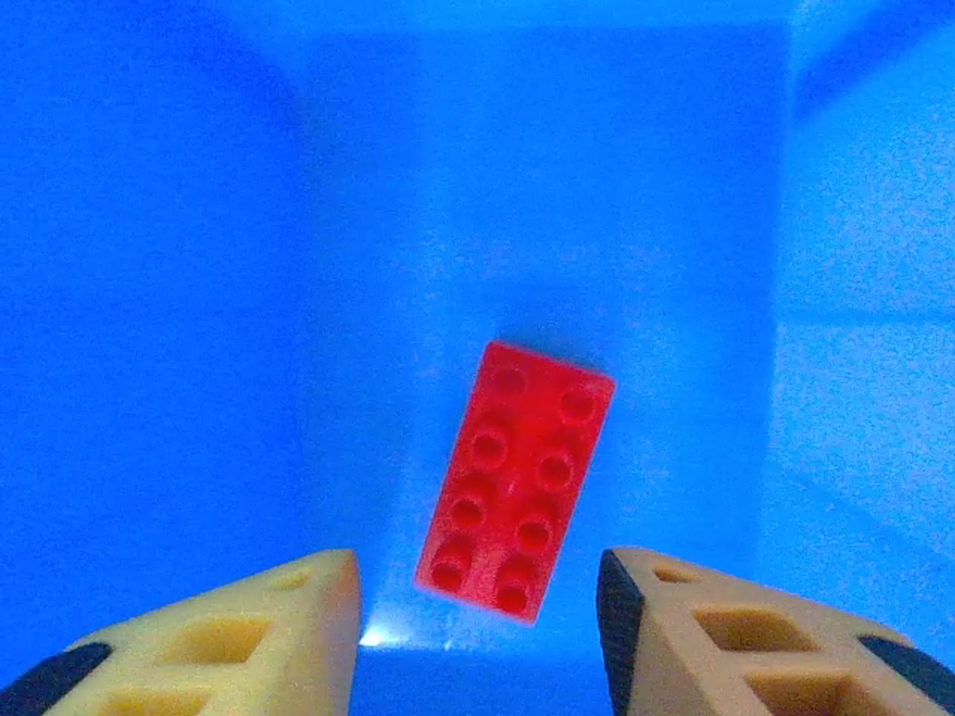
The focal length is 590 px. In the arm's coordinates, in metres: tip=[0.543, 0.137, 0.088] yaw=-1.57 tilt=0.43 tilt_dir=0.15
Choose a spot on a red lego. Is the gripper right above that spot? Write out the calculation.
Red lego: at (534, 413)
Spot straight below the gripper: (492, 497)
Gap right in the image: about 0.010 m
Gap up in the image: about 0.020 m
Image right, in the arm's axes = (cos(yaw), sin(yaw)) = (cos(-1.57), sin(-1.57)) = (0.001, -1.000)
Image up, in the arm's axes = (-sin(yaw), cos(yaw)) = (1.000, 0.001)
Move = gap right * image right + gap up * image up = 0.010 * (0.001, -1.000) + 0.020 * (1.000, 0.001) = (0.020, -0.010) m
Goal = tip + move = (0.543, 0.137) + (0.020, -0.010) = (0.563, 0.127) m
Length of the move = sqrt(0.020^2 + (-0.010)^2) = 0.022 m
Lined up (within 0.02 m)? 0.022 >= 0.02, so no
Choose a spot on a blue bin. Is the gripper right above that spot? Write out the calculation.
Blue bin: at (279, 215)
Spot straight below the gripper: (492, 497)
Gap right in the image: about -0.051 m
Gap up in the image: about 0.068 m
Image right, in the arm's axes = (cos(yaw), sin(yaw)) = (cos(-1.57), sin(-1.57)) = (0.001, -1.000)
Image up, in the arm's axes = (-sin(yaw), cos(yaw)) = (1.000, 0.001)
Move = gap right * image right + gap up * image up = -0.051 * (0.001, -1.000) + 0.068 * (1.000, 0.001) = (0.068, 0.051) m
Goal = tip + move = (0.543, 0.137) + (0.068, 0.051) = (0.611, 0.188) m
Length of the move = sqrt(0.068^2 + 0.051^2) = 0.085 m
Lined up (within 0.02 m)? 0.085 >= 0.02, so no
